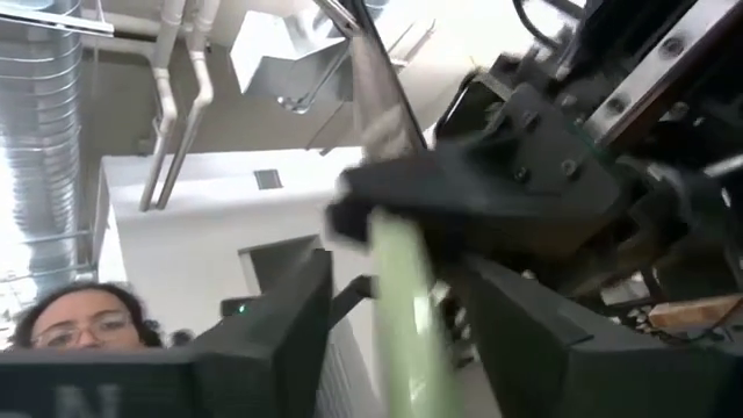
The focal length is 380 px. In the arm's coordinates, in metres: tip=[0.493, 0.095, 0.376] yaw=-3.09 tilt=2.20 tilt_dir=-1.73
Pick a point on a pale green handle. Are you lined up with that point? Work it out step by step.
Pale green handle: at (405, 314)
Where the gripper would land if lowered straight down: (404, 269)
Error right in the picture: about -0.005 m
Error up in the picture: about -0.014 m
Picture right, in the arm's axes = (cos(yaw), sin(yaw)) = (cos(-3.09), sin(-3.09)) = (-0.999, -0.052)
Picture up, in the arm's axes = (-sin(yaw), cos(yaw)) = (0.052, -0.999)
Move = error right * picture right + error up * picture up = -0.005 * (-0.999, -0.052) + (-0.014) * (0.052, -0.999) = (0.004, 0.014) m
Goal = tip + move = (0.493, 0.095) + (0.004, 0.014) = (0.497, 0.109) m
Length of the move = sqrt(0.004^2 + 0.014^2) = 0.015 m
Lined up (within 0.02 m)? 0.015 < 0.02, so yes
